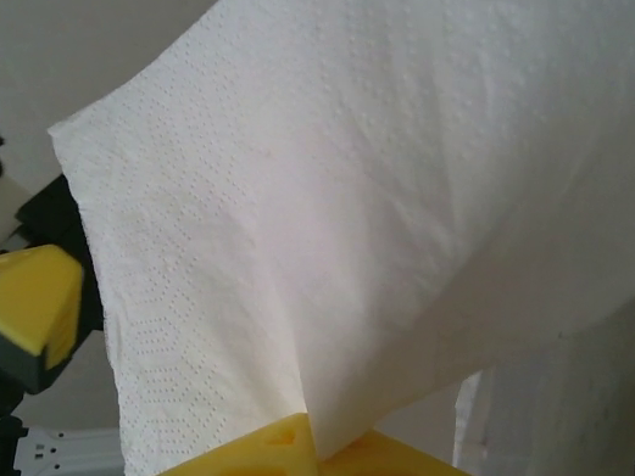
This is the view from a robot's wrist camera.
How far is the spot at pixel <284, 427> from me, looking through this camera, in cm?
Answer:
Roughly 8.3 centimeters.
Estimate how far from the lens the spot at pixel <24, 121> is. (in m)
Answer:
It's roughly 0.688 meters from the lens.
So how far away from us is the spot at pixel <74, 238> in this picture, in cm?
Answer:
Estimated at 26.0 centimeters.
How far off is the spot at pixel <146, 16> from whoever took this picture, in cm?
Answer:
Around 76.1 centimeters.
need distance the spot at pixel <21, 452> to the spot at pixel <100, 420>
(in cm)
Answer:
Roughly 33.5 centimeters in a straight line.
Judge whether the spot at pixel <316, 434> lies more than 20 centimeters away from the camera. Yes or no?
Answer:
no
